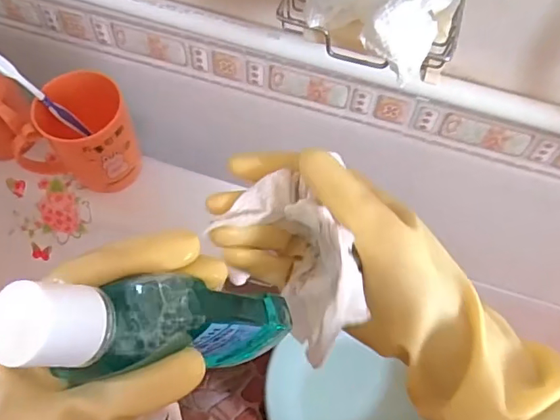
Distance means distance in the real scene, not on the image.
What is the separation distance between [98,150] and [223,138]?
1.101 feet

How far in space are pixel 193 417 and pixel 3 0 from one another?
0.989 meters

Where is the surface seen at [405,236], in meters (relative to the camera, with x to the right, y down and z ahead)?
(0.068, 0.014, 0.272)

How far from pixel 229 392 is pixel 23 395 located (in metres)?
1.123

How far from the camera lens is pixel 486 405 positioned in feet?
0.840

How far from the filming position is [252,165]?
1.026ft

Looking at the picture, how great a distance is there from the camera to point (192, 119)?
766 mm

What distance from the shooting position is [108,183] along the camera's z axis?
0.526 meters

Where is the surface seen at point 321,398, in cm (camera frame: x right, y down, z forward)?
(8.0, 36.9, 98.6)

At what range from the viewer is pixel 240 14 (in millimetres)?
493

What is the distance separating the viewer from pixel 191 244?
0.226 m

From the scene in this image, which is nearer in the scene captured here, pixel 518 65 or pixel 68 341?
pixel 68 341

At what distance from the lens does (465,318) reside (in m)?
0.273

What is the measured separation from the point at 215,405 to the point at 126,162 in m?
0.911

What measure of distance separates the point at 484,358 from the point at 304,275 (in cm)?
11.2

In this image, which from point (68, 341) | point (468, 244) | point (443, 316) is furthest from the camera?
point (468, 244)

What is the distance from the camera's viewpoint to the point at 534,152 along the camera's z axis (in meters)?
0.555

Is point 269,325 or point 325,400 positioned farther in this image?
point 325,400

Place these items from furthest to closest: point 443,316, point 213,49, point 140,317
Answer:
point 213,49, point 443,316, point 140,317

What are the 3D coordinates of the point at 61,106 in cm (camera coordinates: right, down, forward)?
(-21.1, -10.0, 48.3)

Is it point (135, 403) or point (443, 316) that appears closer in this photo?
point (135, 403)

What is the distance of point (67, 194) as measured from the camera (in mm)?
556

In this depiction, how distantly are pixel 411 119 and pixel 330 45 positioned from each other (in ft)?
0.675
